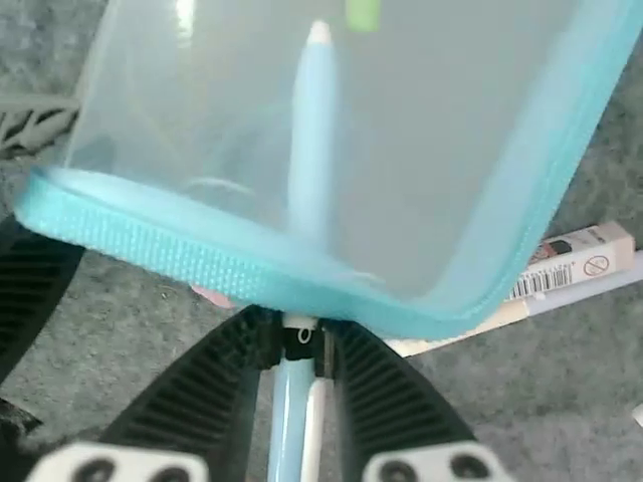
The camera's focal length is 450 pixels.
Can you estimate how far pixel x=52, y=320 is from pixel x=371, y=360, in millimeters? Approx. 184 mm
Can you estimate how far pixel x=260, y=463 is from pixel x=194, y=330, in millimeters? Approx. 98 mm
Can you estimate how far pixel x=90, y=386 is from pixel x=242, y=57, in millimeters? Approx. 192 mm
